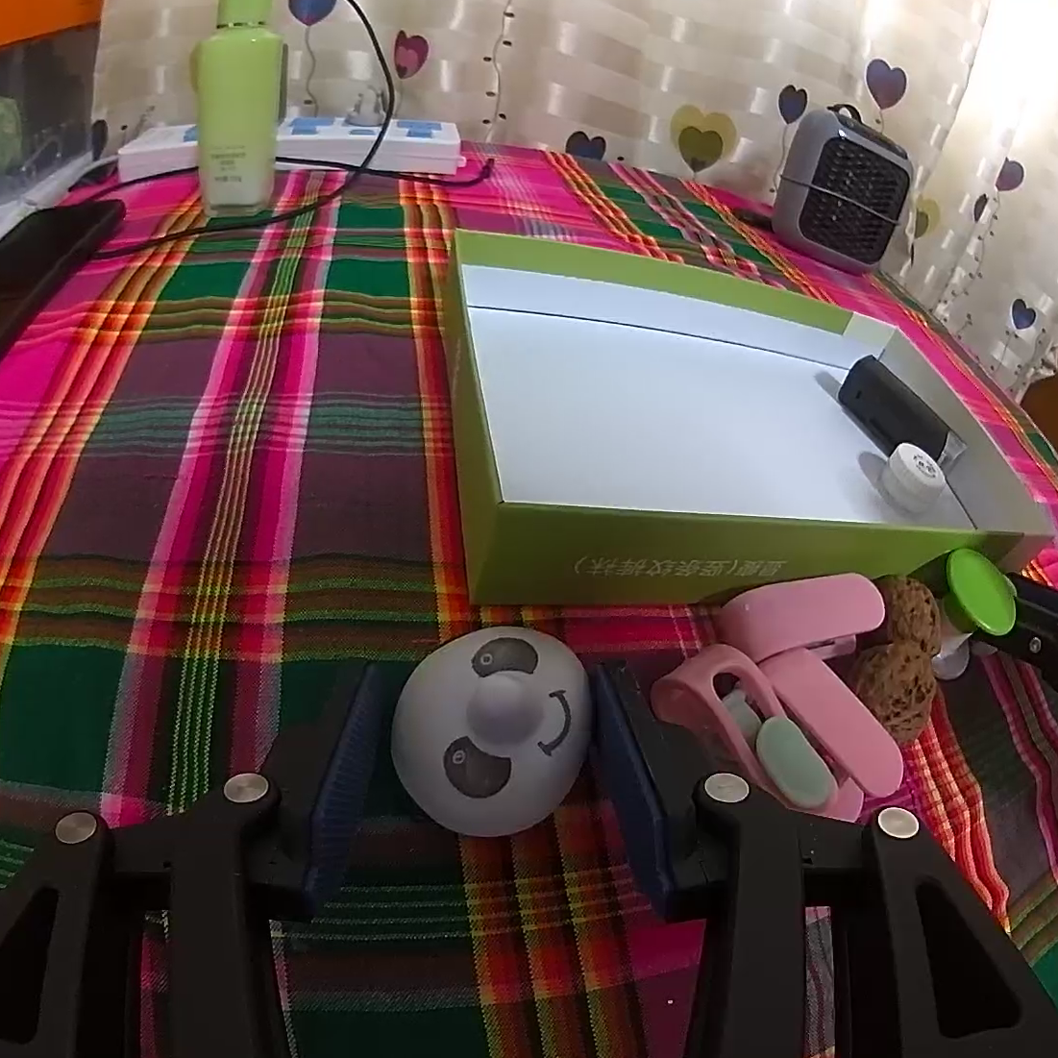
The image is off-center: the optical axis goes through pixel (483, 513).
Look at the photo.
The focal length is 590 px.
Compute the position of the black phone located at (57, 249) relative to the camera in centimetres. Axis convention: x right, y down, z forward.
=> [-21.4, -13.7, 21.4]
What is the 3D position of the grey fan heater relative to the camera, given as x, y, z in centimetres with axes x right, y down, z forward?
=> [28.7, -27.7, 34.6]
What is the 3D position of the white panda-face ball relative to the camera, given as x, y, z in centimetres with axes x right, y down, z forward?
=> [0.1, 3.7, 10.1]
